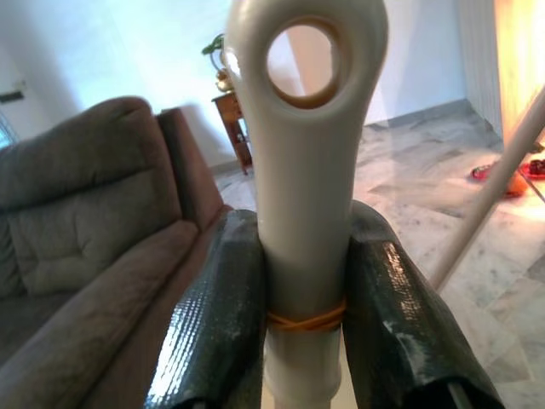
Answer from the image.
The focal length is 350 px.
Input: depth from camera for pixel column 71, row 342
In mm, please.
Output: about 805 mm
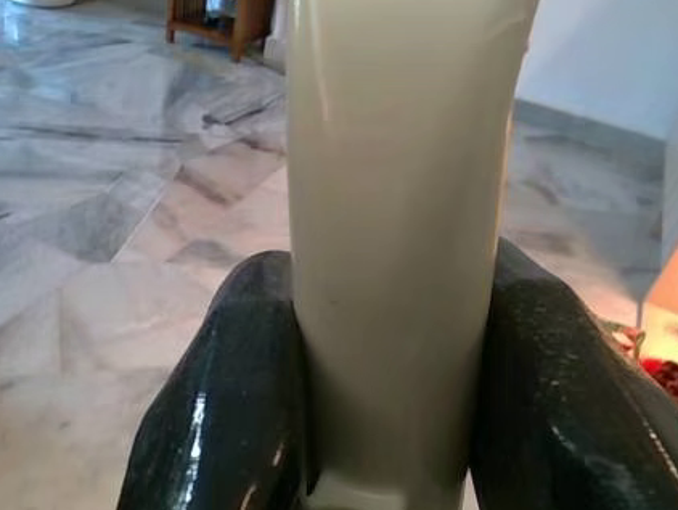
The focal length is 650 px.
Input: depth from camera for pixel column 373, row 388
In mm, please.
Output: about 68 mm
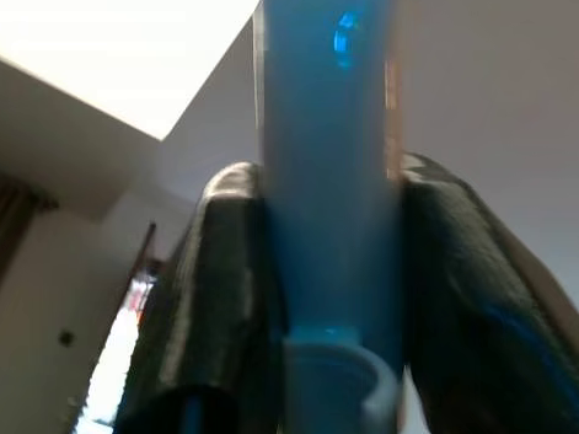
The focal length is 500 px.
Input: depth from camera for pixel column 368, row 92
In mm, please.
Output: about 67 mm
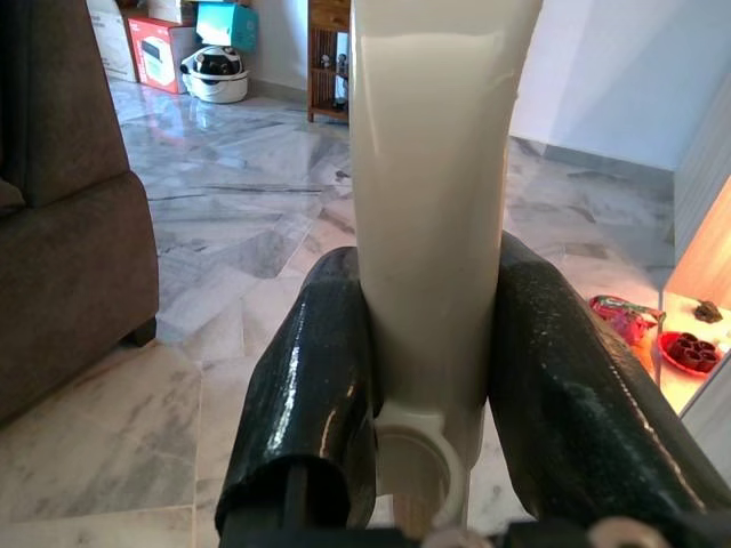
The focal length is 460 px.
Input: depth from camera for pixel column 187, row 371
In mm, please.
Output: about 1099 mm
